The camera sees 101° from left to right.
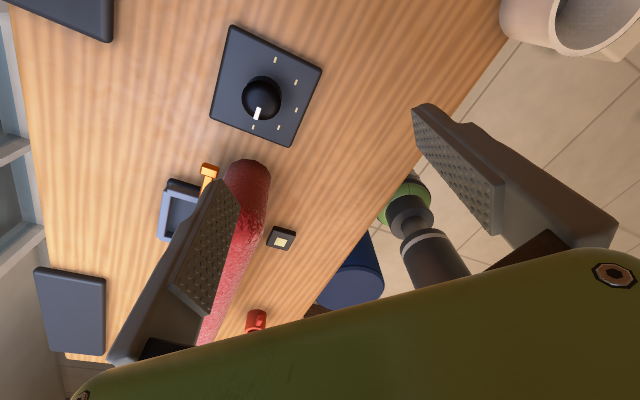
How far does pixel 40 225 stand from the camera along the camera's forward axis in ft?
4.18

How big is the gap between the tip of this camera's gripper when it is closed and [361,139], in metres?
0.31

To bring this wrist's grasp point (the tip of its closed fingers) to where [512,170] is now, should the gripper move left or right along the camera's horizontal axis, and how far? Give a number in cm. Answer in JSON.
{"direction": "right", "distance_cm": 5.6}

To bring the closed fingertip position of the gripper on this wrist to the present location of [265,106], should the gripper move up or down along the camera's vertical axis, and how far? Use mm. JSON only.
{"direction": "up", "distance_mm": 104}

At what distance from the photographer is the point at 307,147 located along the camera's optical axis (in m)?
0.44

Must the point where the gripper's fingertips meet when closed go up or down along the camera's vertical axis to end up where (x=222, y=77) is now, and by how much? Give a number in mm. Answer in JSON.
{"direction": "up", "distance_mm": 146}

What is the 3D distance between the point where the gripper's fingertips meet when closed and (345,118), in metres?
0.30

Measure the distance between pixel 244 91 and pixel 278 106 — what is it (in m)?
0.05

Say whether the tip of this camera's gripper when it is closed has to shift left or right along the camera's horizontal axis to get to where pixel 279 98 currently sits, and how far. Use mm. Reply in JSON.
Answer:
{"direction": "left", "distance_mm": 53}

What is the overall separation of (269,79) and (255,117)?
0.177 feet

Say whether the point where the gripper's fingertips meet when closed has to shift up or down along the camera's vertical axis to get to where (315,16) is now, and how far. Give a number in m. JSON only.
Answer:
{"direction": "up", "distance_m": 0.212}

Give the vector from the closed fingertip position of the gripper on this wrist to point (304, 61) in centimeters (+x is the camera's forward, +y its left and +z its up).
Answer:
(21.3, 2.0, 16.6)

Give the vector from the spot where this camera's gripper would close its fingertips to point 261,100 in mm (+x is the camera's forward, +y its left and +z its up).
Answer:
(204, 76, 110)

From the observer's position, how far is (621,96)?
119.7 cm

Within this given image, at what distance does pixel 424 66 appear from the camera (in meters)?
0.38

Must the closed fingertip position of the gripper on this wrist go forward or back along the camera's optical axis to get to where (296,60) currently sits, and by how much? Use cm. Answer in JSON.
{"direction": "forward", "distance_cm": 21.0}

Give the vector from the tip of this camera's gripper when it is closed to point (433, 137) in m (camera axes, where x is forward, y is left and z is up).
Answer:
(-0.035, -0.048, 0.005)

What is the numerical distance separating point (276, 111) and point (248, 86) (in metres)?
0.05

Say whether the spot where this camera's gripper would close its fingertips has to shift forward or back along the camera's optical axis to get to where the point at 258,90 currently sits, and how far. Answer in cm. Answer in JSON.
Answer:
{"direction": "forward", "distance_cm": 19.7}

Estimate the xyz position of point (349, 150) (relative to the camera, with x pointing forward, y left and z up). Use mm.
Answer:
(451, -50, 84)
